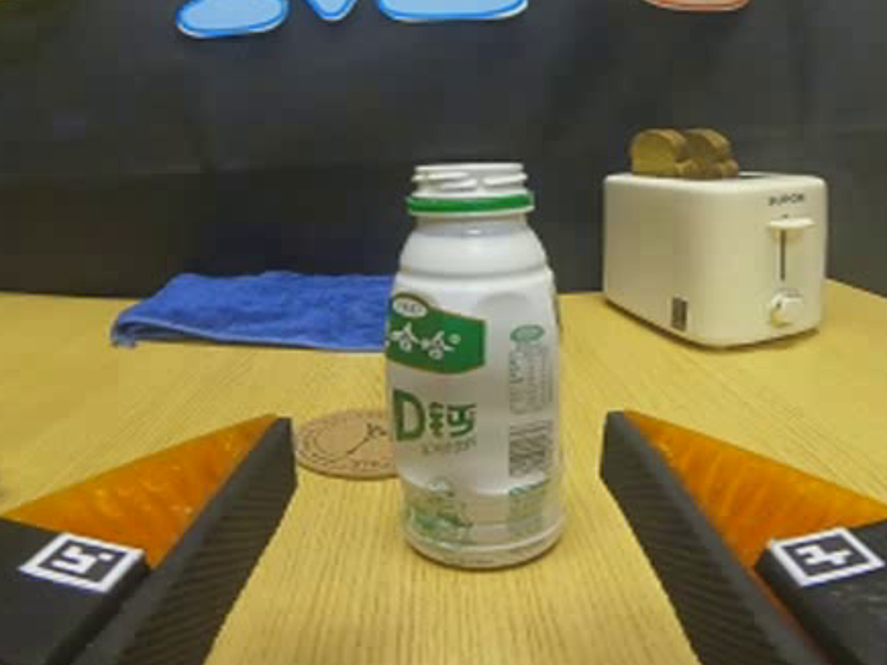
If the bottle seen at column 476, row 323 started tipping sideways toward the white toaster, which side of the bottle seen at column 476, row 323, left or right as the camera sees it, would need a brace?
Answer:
right
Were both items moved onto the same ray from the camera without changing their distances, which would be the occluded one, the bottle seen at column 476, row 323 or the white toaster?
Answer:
the white toaster
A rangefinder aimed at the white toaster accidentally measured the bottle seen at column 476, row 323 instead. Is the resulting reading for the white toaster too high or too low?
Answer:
too low
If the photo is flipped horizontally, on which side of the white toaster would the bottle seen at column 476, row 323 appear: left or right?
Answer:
right
